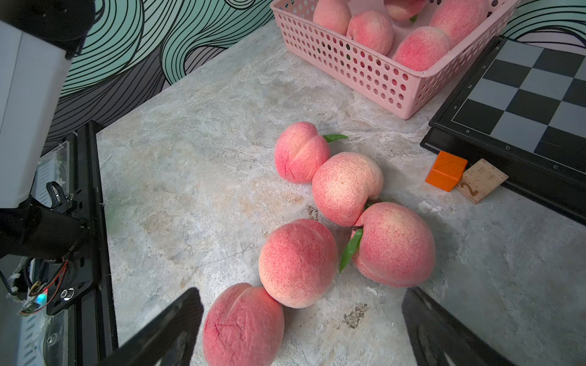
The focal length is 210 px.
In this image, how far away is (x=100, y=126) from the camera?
1.681 feet

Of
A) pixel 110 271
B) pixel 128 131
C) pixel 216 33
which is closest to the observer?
pixel 110 271

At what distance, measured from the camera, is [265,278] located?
0.624 ft

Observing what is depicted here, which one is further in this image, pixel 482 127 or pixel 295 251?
pixel 482 127

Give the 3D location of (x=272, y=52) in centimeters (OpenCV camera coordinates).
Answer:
(-5.9, -27.4, 46.7)

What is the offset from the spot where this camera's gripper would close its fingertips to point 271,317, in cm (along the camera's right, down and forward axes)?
(-2.5, 6.4, 8.9)

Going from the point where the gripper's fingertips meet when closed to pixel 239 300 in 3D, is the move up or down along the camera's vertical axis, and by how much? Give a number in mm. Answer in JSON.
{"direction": "down", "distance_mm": 50}

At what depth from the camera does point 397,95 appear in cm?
28.4

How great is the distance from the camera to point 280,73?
0.426 metres

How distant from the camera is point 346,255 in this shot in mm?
206

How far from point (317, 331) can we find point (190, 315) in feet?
0.560

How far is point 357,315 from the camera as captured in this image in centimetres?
21.4

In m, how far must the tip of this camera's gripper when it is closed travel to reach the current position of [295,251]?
0.084

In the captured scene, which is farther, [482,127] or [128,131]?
[128,131]

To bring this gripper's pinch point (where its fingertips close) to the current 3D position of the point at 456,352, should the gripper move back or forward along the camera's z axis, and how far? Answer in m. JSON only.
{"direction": "back", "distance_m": 0.029}

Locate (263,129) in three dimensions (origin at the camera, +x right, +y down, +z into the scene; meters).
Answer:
(-0.062, -0.085, 0.365)

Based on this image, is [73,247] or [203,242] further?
[73,247]

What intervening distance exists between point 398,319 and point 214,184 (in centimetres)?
29.6

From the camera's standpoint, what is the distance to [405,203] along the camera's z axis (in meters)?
0.255

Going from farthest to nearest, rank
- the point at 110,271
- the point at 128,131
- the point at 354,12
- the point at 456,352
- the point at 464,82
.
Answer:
the point at 128,131 → the point at 354,12 → the point at 110,271 → the point at 464,82 → the point at 456,352

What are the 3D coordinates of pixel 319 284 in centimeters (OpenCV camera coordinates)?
(1.9, 8.4, 18.0)

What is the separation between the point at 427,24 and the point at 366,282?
1.425ft

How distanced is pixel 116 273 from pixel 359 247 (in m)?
0.346

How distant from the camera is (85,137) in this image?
474mm

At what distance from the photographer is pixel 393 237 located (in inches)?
6.83

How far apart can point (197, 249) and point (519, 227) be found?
385 millimetres

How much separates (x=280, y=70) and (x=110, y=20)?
362mm
